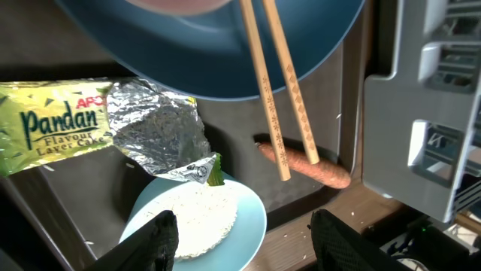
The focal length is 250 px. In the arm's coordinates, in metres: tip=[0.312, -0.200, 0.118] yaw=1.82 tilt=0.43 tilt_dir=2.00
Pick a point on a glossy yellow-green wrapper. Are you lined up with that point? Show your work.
Glossy yellow-green wrapper: at (54, 117)
Spot straight below the gripper: (183, 130)
Offset right in the image ≈ -0.081 m
Offset up in the image ≈ 0.019 m
Image right, in the arm's axes = (cos(yaw), sin(yaw)) = (cos(1.82), sin(1.82)) = (-0.247, 0.969)
Image up, in the arm's axes = (-sin(yaw), cos(yaw)) = (-0.969, -0.247)
Move = offset right × image right + offset up × image up = -0.081 × (-0.247, 0.969) + 0.019 × (-0.969, -0.247) = (0.002, -0.083) m
Goal = tip + move = (0.312, -0.200) + (0.002, -0.083) = (0.314, -0.283) m
Length of the move = √(0.002² + (-0.083)²) = 0.083 m
Lined up (within 0.02 m)? 0.083 ≥ 0.02, so no
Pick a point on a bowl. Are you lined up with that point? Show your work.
Bowl: at (186, 52)
Spot straight below the gripper: (183, 130)
Offset right in the image ≈ 0.007 m
Offset up in the image ≈ 0.057 m
Image right, in the arm's axes = (cos(yaw), sin(yaw)) = (cos(1.82), sin(1.82)) = (-0.247, 0.969)
Image up, in the arm's axes = (-sin(yaw), cos(yaw)) = (-0.969, -0.247)
Move = offset right × image right + offset up × image up = 0.007 × (-0.247, 0.969) + 0.057 × (-0.969, -0.247) = (-0.057, -0.007) m
Goal = tip + move = (0.312, -0.200) + (-0.057, -0.007) = (0.255, -0.207) m
Length of the move = √((-0.057)² + (-0.007)²) = 0.057 m
Lined up (within 0.02 m)? 0.057 ≥ 0.02, so no
